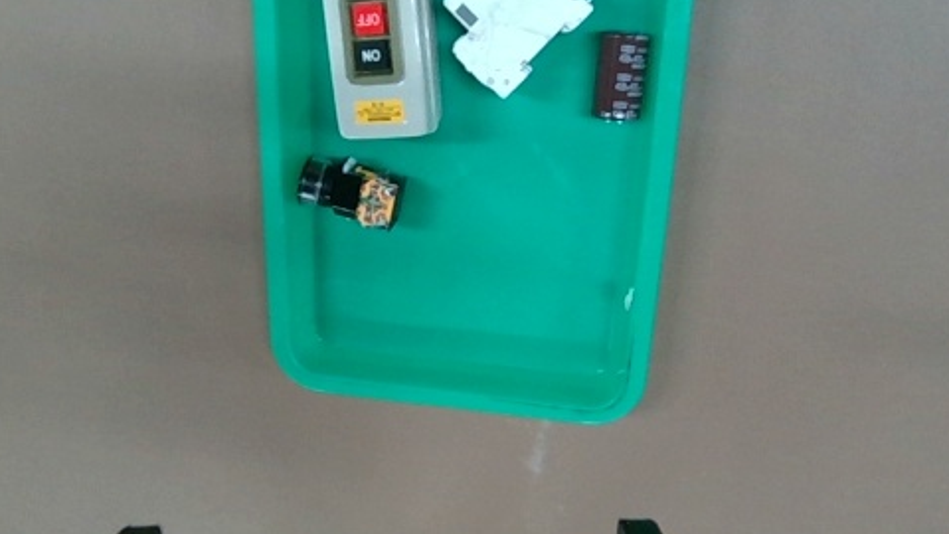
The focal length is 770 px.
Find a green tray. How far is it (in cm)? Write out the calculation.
Position in the image: (505, 299)
Opposite edges: (262, 153), (674, 162)
Size in the image = √((674 − 262)² + (162 − 153)²) = 412 px
True size ≈ 25.9 cm
Depth = focal length × true size ÷ size in the image = 770 × 25.9 ÷ 412 = 48.4 cm
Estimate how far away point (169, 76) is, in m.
0.528
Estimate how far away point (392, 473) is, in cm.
60.5
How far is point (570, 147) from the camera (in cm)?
49.3
